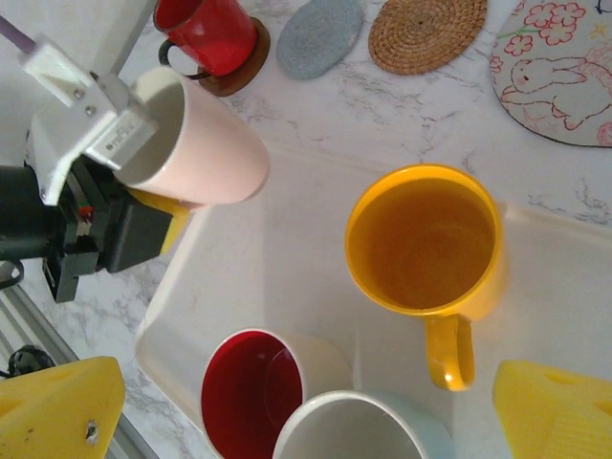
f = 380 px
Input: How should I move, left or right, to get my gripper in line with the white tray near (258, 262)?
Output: left
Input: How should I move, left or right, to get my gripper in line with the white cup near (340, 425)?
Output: right
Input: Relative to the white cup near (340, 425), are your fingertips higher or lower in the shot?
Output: higher
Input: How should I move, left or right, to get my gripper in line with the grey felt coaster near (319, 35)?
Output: right
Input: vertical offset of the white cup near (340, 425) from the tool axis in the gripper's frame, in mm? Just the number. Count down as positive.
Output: 128
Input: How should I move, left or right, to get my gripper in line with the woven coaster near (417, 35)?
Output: right
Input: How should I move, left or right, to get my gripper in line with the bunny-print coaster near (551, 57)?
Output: right
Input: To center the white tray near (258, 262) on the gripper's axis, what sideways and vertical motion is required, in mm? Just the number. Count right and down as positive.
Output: [-49, 105]
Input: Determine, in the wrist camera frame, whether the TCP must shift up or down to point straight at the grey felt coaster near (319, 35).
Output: up
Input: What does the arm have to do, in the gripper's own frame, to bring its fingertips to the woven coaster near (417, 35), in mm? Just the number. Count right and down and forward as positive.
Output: [100, -93, 324]
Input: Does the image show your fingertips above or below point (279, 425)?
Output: above
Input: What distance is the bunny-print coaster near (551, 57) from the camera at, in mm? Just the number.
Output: 285
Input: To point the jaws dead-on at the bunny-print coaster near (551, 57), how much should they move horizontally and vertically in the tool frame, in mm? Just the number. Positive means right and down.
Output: [184, -74]
